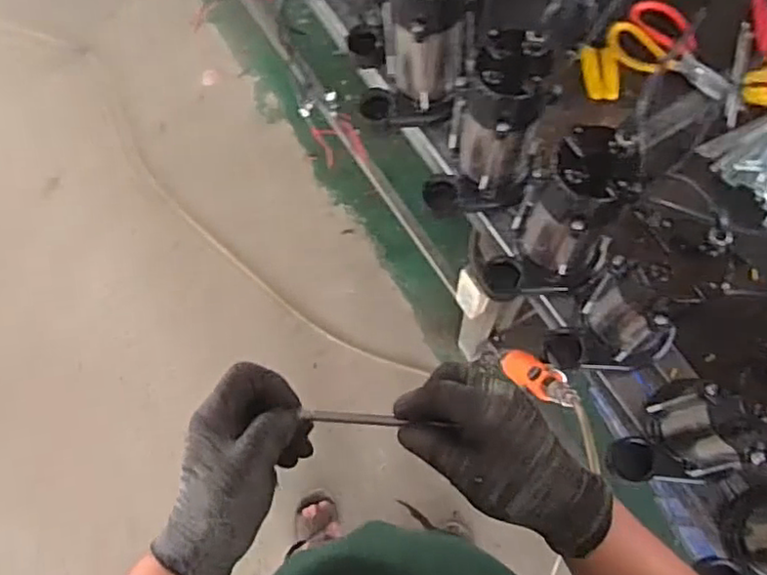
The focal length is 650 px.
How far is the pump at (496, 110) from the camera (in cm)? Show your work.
Edges: (525, 29), (451, 215)
True size ≈ 24.9 cm
Apparent size = √((525 - 451)² + (215 - 29)²) = 200 px
Distance from the camera = focal length × true size / apparent size = 650 × 24.9 / 200 = 80.9 cm
